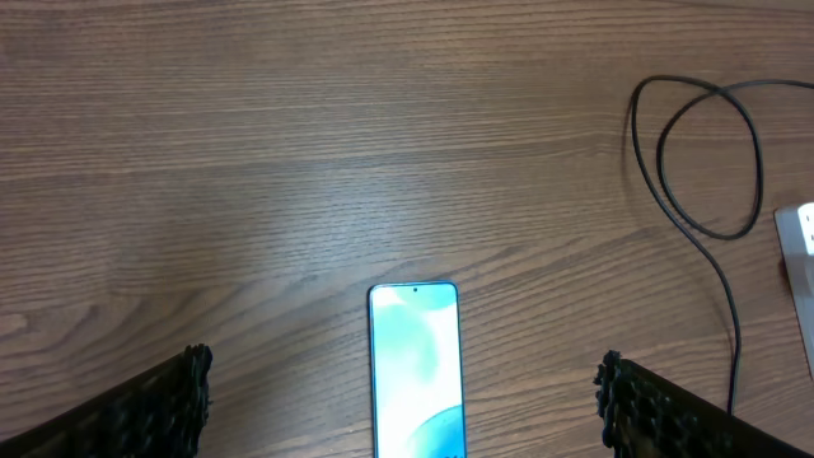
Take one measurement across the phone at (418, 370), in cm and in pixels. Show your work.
Actual size ~ 7.6 cm
Edge pixels: (371, 373), (462, 369)
Size in the image = sqrt((462 - 371)**2 + (373 - 369)**2) = 91 px
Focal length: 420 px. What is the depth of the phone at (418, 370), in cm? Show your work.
Distance = focal length * actual size / size in the image = 420 * 7.6 / 91 = 35.1 cm
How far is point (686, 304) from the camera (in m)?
0.431
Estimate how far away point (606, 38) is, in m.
0.440
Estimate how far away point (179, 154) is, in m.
0.305
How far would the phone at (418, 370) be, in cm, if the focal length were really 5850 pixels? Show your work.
Distance = focal length * actual size / size in the image = 5850 * 7.6 / 91 = 488.6 cm
